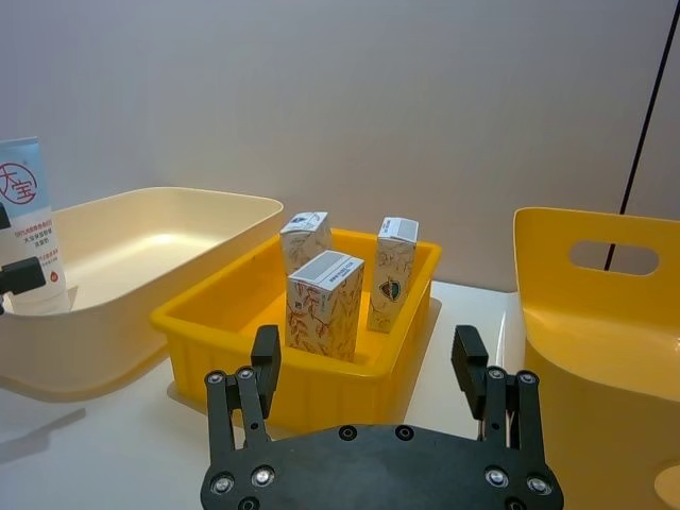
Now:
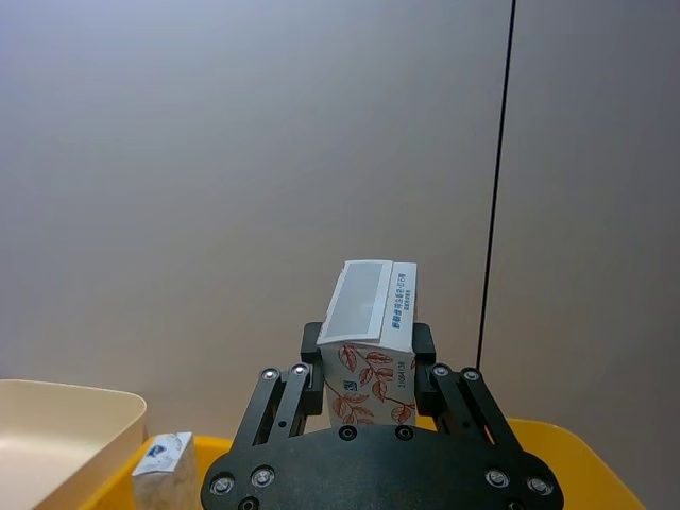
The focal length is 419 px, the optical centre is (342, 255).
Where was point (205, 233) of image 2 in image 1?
[334, 28]
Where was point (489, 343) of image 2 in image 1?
[653, 139]
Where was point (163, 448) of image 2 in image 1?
[303, 219]
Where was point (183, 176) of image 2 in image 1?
out of view
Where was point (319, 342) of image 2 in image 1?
moved
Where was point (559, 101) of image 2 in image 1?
out of view
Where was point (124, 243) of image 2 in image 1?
[256, 48]
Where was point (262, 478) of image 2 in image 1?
on the gripper
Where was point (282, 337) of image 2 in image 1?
[411, 139]
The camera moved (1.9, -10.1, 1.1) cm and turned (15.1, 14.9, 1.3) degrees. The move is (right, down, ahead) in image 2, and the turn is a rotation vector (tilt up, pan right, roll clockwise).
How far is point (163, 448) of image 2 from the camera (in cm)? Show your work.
Same point in image 1: (303, 219)
Lens distortion: small
With the camera's turn undone = (303, 219) rotated by (-15.1, -14.9, -1.3) degrees = (186, 334)
Parallax in y = 334 - 448 = -114 px
Pixels from centre = 334 - 255 = 79 px
Depth = (focal length * move down - pixels from centre * move ahead) / parallax = (419 * (-10.1) - 79 * 1.1) / (-114) = (-4231.9 - 86.9) / (-114) = -4318.8 / (-114) = 37.9 cm
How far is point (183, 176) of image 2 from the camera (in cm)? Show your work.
Same point in image 1: out of view, so can't triangulate
Depth by eye ≈ 49.1 cm
